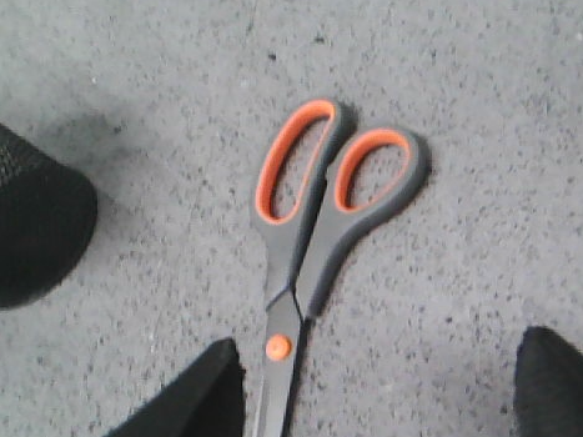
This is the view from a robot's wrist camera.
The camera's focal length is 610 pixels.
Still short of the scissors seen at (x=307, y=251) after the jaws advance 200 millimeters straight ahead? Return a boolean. false
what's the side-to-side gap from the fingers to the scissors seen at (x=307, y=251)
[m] 0.030 meters to the left, roughly.
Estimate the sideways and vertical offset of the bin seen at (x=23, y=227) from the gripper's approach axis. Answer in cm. To center the bin seen at (x=23, y=227) on the tool axis, the gripper moves 16.6 centimeters to the left and 3.7 centimeters down.
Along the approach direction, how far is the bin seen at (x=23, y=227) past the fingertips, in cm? 17.1 centimeters forward.
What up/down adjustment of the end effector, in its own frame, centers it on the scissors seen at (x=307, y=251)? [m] For the arm to point straight at the scissors seen at (x=307, y=251), its up/down shift in the gripper's frame is 0.035 meters down.
